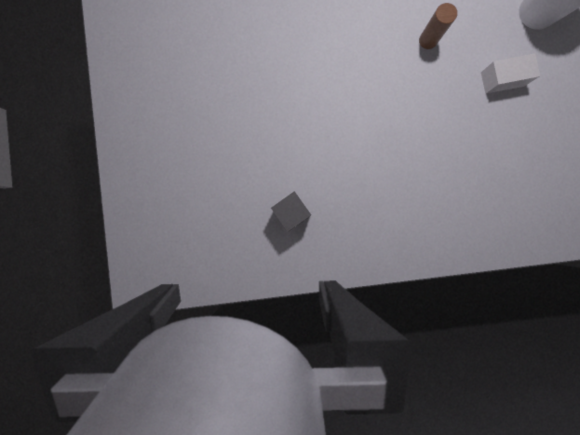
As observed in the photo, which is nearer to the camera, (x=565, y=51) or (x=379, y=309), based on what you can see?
(x=565, y=51)

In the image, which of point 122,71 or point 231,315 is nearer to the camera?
point 122,71

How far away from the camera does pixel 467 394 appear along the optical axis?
34.5 centimetres

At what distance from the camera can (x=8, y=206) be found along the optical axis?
1219 millimetres

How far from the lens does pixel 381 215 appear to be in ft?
1.327

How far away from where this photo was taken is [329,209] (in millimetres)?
409

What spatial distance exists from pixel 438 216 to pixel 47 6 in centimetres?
189.4

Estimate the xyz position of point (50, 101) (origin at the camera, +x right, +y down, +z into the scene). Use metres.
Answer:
(-1.110, -0.542, 1.224)

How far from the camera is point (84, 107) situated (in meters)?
1.215

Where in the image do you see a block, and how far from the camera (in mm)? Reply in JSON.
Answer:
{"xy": [290, 211], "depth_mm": 370}

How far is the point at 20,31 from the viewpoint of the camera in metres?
1.243

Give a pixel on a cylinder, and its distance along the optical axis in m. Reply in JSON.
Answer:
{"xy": [438, 25], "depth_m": 0.363}

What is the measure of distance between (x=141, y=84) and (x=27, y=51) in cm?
139.6

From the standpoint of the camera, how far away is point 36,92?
1.229 m

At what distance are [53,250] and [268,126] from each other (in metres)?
1.332

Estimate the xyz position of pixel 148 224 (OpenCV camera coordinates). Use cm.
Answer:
(-22.6, 1.0, 42.3)

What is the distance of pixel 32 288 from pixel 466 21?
1762mm

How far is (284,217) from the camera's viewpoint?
0.370 m
